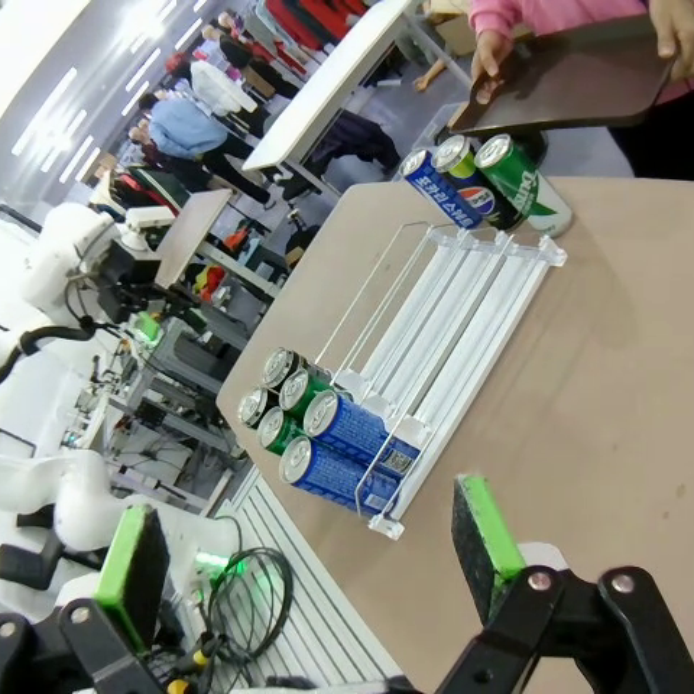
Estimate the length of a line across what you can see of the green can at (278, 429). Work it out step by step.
Physical span ~ 4.6 cm
Opposite edges: (262, 443), (292, 418)
Span in pixels = sqrt((292 - 262)**2 + (443 - 418)**2) = 39 px
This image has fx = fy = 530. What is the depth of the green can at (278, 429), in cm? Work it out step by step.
Depth = focal length * physical span / span in pixels = 530 * 4.6 / 39 = 62.5 cm
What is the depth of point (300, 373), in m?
0.604
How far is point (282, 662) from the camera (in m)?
0.792
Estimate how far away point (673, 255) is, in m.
0.450
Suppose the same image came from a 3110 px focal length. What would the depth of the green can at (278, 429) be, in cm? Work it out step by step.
Depth = focal length * physical span / span in pixels = 3110 * 4.6 / 39 = 366.8 cm
